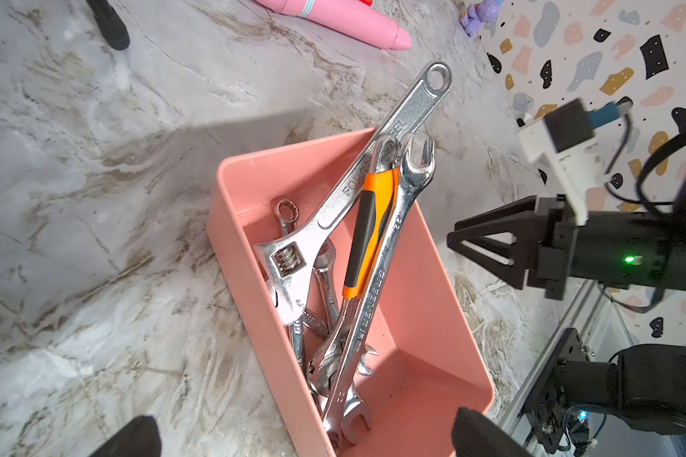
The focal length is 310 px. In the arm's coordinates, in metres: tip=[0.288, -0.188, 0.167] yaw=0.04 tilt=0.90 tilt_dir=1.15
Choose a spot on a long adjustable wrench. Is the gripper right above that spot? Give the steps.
Long adjustable wrench: at (286, 255)
Going straight down, the gripper lands at: (204, 386)
Error right in the image ≈ 0.045 m
Error up in the image ≈ 0.089 m
Image right, in the arm's axes = (cos(yaw), sin(yaw)) = (cos(0.04), sin(0.04)) = (0.999, 0.040)
Image up, in the arm's axes = (-sin(yaw), cos(yaw)) = (-0.040, 0.999)
Move = error right × image right + error up × image up = 0.045 × (0.999, 0.040) + 0.089 × (-0.040, 0.999) = (0.041, 0.091) m
Target = tip + move = (0.288, -0.188) + (0.041, 0.091) = (0.329, -0.097) m
Distance to move = √(0.041² + 0.091²) = 0.100 m
Lined up (within 0.02 m)? 0.100 ≥ 0.02, so no
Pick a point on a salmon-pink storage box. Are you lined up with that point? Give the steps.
Salmon-pink storage box: at (429, 379)
Going straight down, the gripper lands at: (204, 386)
Error right in the image ≈ 0.207 m
Error up in the image ≈ 0.000 m
Image right, in the arm's axes = (cos(yaw), sin(yaw)) = (cos(0.04), sin(0.04)) = (0.999, 0.040)
Image up, in the arm's axes = (-sin(yaw), cos(yaw)) = (-0.040, 0.999)
Move = error right × image right + error up × image up = 0.207 × (0.999, 0.040) + 0.000 × (-0.040, 0.999) = (0.207, 0.008) m
Target = tip + move = (0.288, -0.188) + (0.207, 0.008) = (0.495, -0.180) m
Distance to move = √(0.207² + 0.008²) = 0.207 m
Lined up (within 0.02 m)? 0.207 ≥ 0.02, so no
